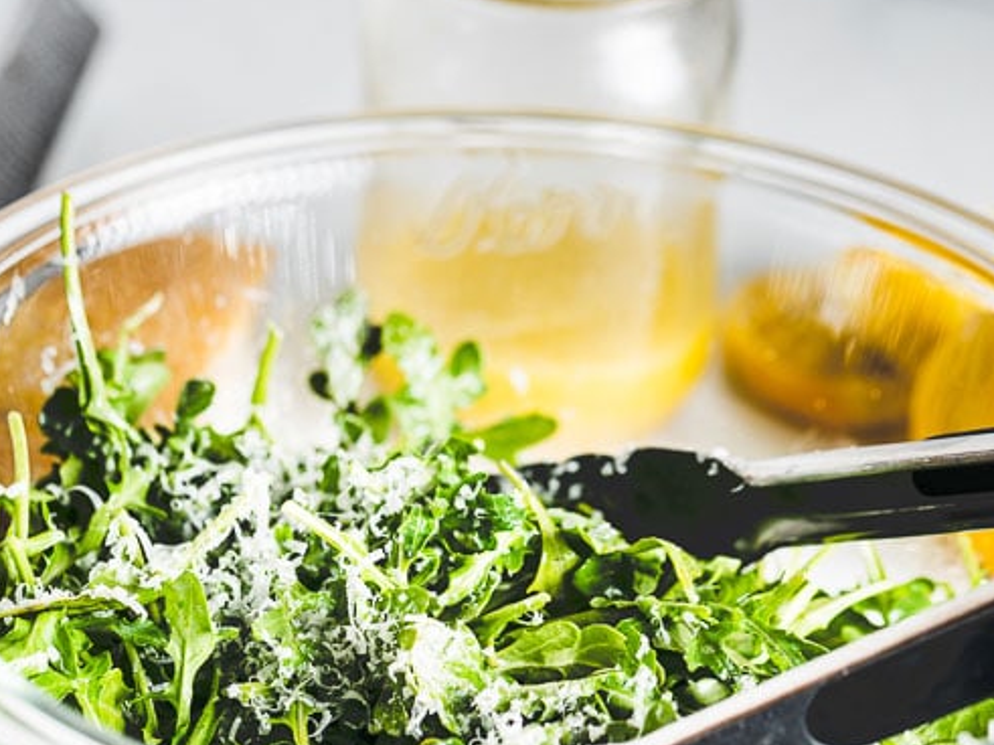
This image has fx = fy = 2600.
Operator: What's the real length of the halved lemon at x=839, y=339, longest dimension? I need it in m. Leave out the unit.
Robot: 0.059
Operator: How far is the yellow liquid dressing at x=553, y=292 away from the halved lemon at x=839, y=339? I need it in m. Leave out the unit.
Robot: 0.068
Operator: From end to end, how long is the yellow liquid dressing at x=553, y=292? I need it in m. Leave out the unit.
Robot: 0.084
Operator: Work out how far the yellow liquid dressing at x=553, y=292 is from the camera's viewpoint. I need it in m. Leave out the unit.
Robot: 0.612
